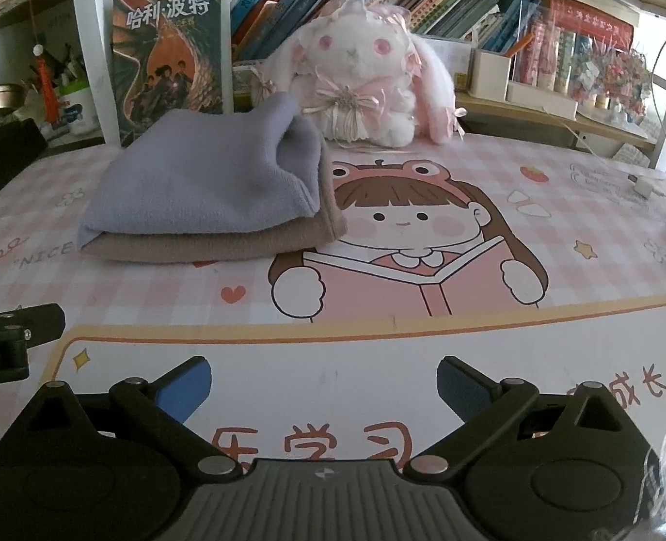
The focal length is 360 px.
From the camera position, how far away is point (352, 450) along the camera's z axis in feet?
0.52

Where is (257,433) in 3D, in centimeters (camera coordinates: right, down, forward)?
(-3.7, 8.0, 16.2)

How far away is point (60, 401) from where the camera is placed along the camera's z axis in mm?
64

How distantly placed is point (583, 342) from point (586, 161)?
37.3 cm

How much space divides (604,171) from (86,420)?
0.60m

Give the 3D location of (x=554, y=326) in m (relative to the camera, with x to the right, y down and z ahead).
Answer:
(0.151, 0.037, 0.210)

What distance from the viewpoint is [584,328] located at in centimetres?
20.8

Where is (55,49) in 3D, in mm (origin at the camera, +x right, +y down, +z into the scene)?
(-585, -476, 487)

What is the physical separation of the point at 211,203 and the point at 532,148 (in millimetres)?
436

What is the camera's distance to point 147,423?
0.213 feet

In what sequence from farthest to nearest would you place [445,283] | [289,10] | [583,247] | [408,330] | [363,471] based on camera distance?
[289,10] > [583,247] > [445,283] > [408,330] > [363,471]

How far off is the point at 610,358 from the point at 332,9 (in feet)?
1.37

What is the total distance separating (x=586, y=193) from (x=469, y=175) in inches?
6.31

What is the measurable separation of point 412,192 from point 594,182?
0.914ft

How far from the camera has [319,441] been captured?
160mm

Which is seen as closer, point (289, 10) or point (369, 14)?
point (369, 14)

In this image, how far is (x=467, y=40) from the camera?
1.444 feet

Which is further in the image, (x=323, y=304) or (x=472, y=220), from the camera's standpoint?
(x=472, y=220)

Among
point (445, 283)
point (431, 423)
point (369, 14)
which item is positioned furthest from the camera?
point (369, 14)

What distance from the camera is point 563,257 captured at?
0.26 metres

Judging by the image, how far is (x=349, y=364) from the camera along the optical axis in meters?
0.19

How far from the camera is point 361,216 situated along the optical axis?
0.974 feet
